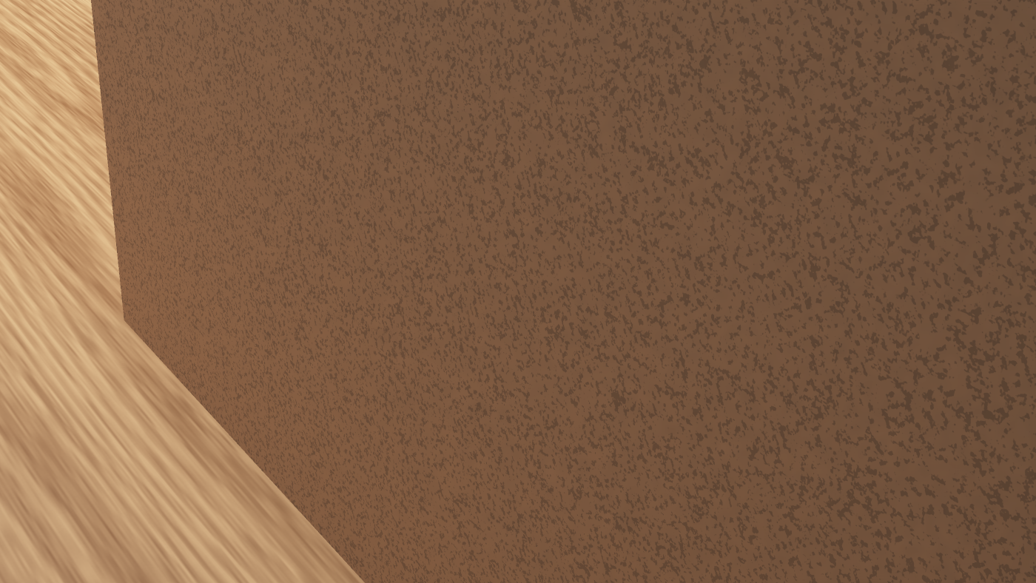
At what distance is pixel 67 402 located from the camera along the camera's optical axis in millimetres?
304

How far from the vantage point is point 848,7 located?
12.9cm

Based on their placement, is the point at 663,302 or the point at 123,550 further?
the point at 123,550

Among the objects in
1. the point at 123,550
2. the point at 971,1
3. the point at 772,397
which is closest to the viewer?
the point at 971,1

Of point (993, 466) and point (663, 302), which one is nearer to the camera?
point (993, 466)

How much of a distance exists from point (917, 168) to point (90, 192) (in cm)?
31.9

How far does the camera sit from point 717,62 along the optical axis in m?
0.14

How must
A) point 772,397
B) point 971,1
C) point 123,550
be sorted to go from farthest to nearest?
1. point 123,550
2. point 772,397
3. point 971,1

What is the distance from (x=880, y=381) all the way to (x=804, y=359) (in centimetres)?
1.0

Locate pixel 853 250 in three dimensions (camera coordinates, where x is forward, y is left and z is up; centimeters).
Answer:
(13.6, -3.3, 0.4)

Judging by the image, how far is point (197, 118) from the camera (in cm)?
26.7

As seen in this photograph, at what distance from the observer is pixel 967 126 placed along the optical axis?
0.12 m

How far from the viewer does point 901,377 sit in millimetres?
134

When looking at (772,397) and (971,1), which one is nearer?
(971,1)

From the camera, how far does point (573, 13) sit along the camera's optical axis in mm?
163

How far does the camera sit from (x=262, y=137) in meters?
0.24

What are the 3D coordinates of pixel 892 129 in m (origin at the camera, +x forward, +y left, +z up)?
(0.128, -0.034, 0.015)

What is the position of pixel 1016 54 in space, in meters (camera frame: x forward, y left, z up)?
(0.115, -0.041, 0.020)

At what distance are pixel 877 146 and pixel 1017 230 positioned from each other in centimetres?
1.6

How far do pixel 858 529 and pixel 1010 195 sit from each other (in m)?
0.04

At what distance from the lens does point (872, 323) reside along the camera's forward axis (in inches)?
5.35

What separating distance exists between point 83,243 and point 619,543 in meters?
0.24

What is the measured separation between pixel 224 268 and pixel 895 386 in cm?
16.8
